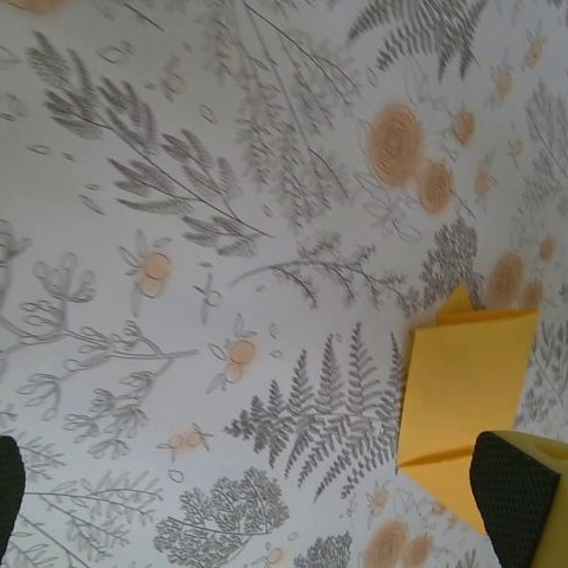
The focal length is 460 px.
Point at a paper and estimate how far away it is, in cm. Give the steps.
Pixel: (468, 363)
Edge pixels: (433, 494), (481, 311)
Size in pixels = √((481 - 433)² + (494 - 311)²) = 189 px
Actual size ≈ 13.1 cm
Depth = focal length × actual size / size in pixels = 460 × 13.1 / 189 = 31.9 cm
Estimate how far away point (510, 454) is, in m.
0.080
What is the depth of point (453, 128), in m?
0.254
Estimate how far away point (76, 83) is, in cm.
15.1
